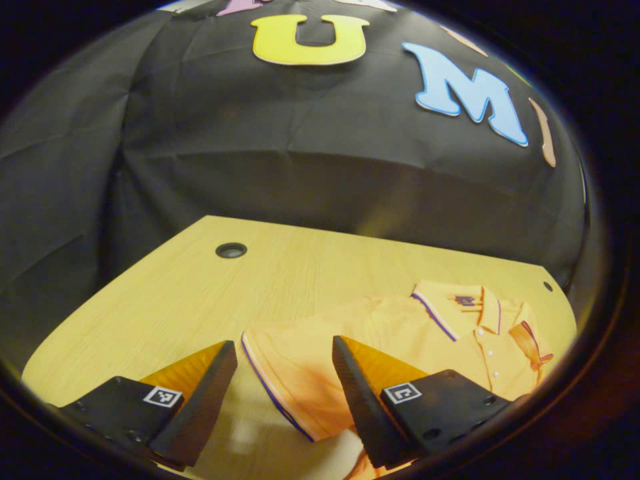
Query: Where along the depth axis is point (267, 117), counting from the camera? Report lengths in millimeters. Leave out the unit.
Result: 419
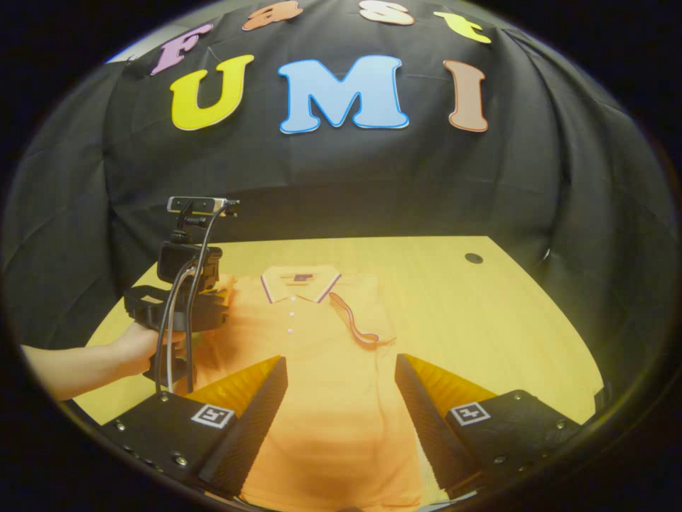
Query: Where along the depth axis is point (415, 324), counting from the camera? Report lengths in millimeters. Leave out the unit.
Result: 373
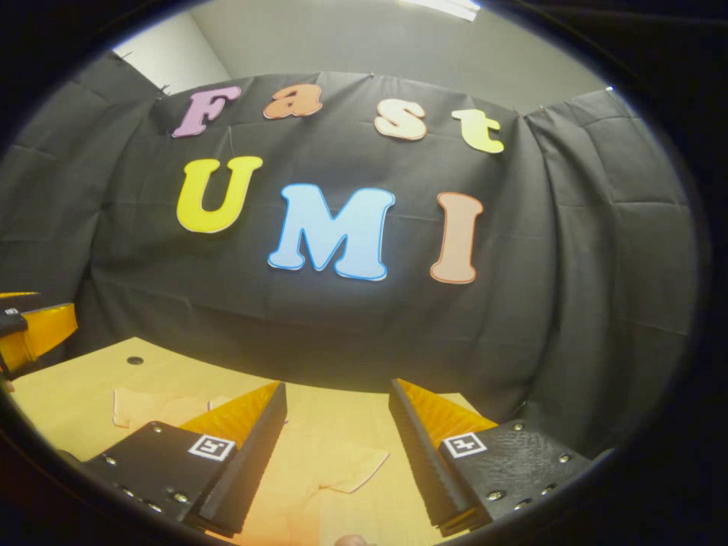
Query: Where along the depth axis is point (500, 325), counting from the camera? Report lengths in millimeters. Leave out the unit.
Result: 693
